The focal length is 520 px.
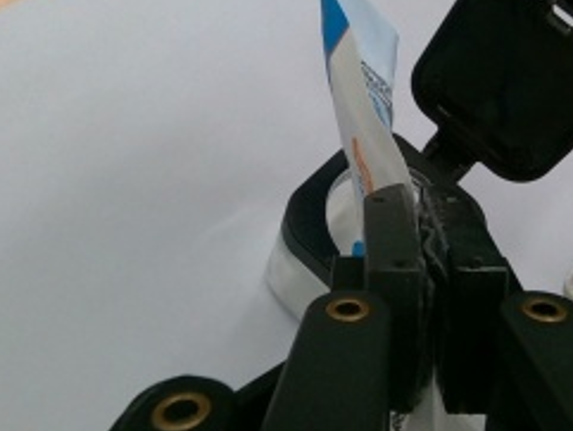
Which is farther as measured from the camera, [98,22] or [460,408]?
[98,22]

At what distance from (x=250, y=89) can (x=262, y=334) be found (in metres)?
0.15

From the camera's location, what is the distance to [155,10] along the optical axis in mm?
349

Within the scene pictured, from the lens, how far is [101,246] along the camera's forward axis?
27.6 cm

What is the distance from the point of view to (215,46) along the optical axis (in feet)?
1.13

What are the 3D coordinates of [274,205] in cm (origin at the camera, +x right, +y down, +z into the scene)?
(-0.6, -0.5, 29.9)

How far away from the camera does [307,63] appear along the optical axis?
0.35 metres

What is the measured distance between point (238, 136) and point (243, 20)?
0.09 meters

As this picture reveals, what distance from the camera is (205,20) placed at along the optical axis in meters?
0.35

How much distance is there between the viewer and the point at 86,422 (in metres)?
0.24

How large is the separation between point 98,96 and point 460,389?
0.933 ft

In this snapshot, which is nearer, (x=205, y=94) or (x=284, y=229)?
(x=284, y=229)

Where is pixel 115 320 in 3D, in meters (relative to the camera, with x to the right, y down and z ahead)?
(-0.081, 0.050, 0.261)

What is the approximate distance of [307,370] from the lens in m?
0.06

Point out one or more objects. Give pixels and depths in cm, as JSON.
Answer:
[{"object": "wipe", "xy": [357, 89], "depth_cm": 13.1}, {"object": "open lid", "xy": [517, 72], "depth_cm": 19.4}]

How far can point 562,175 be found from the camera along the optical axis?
34.1cm

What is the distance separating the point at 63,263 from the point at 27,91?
0.10m

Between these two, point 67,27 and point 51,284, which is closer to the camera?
point 51,284
